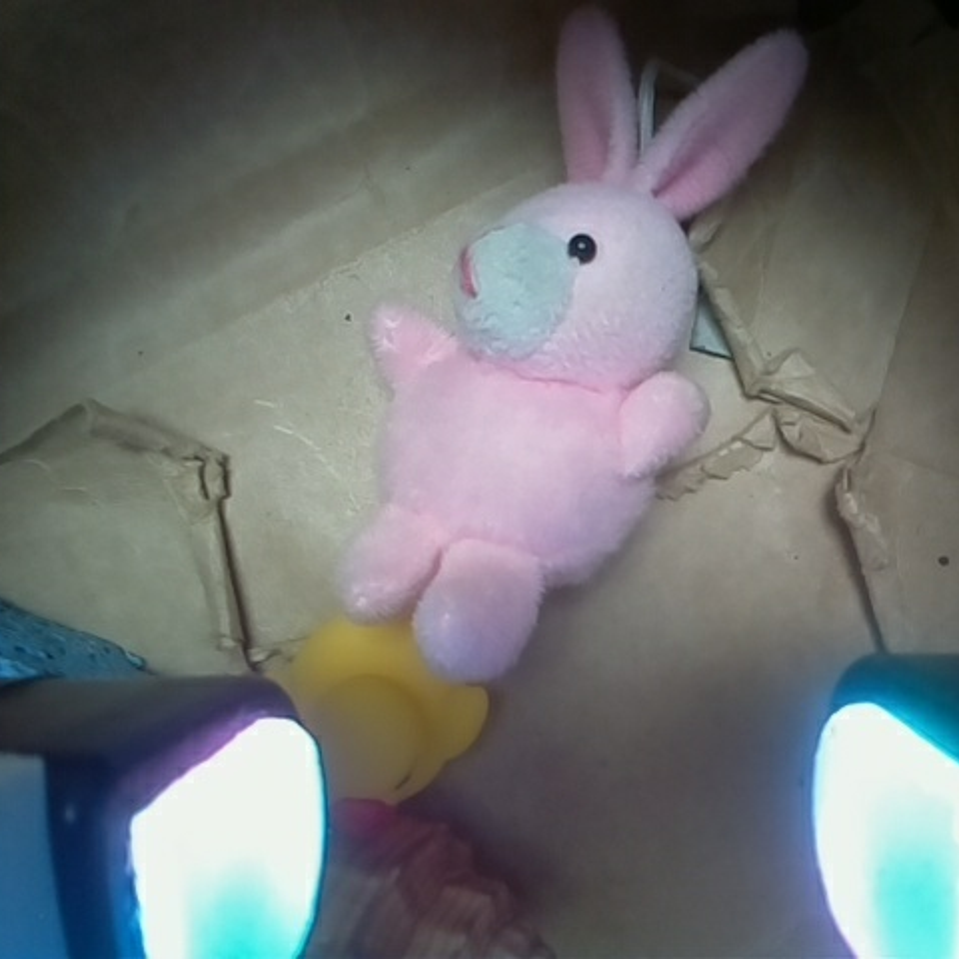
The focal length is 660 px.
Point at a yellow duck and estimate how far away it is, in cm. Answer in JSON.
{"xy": [396, 702], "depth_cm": 10.0}
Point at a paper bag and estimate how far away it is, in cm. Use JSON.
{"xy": [738, 660], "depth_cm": 12.1}
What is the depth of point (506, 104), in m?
0.113
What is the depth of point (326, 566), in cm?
11.5
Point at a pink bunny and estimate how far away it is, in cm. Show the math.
Pixel: (538, 418)
Opposite edges: (377, 618), (759, 40)
Apparent size = √((759 − 377)² + (618 − 40)²) = 693 px
Physical size ≈ 10.1 cm
Depth = focal length × physical size / apparent size = 660 × 10.1 / 693 = 9.6 cm
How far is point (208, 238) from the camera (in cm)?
11.5
